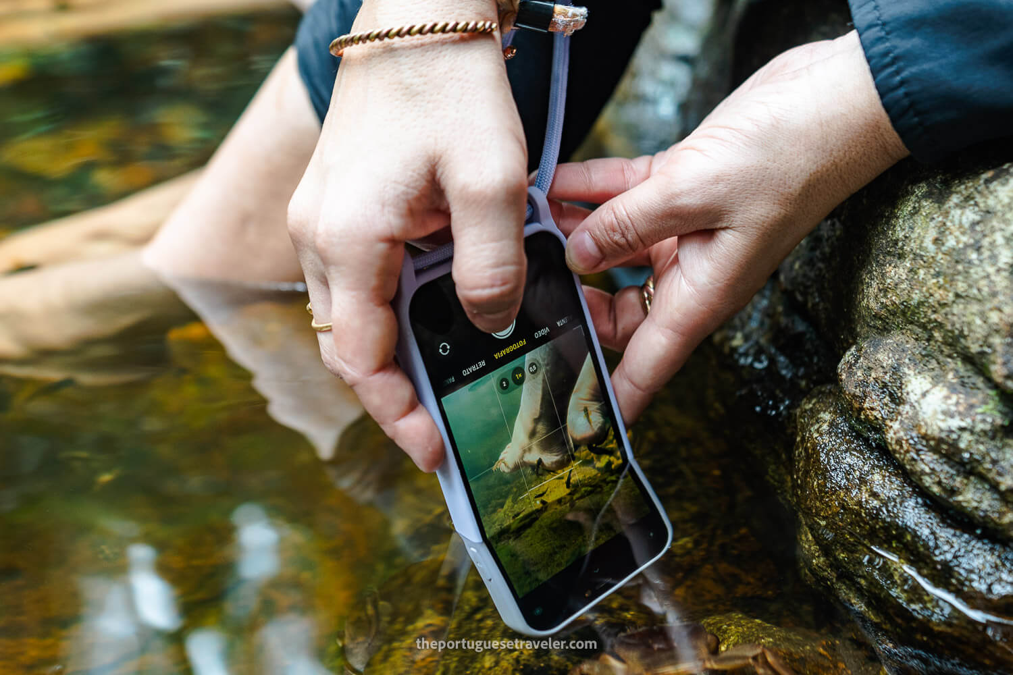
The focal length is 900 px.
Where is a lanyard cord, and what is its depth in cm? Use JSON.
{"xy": [554, 115], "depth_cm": 35.3}
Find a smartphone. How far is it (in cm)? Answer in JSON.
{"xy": [531, 437], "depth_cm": 35.6}
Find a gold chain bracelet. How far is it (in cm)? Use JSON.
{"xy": [413, 32], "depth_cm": 29.8}
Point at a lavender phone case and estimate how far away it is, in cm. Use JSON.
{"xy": [451, 470], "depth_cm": 33.9}
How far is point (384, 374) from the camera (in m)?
0.321
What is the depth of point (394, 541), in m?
0.437
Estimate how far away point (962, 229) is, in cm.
31.4
